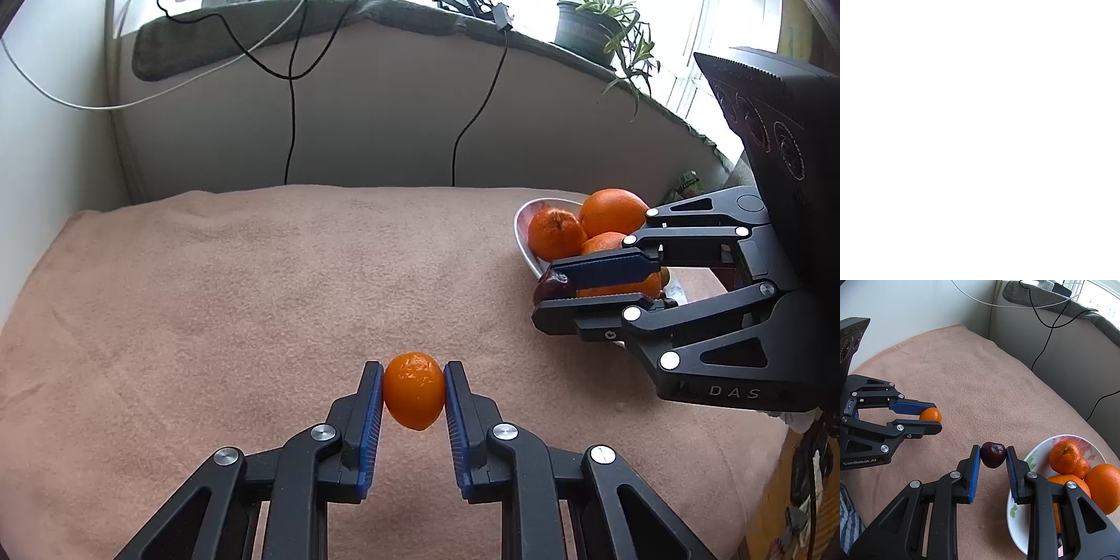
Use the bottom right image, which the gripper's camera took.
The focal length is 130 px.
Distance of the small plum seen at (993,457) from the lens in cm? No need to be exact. 11 cm.
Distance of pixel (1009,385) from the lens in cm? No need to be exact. 24 cm.
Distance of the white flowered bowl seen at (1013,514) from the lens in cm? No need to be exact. 11 cm.
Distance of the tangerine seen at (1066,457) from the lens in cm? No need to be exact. 12 cm.
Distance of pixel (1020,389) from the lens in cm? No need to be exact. 23 cm.
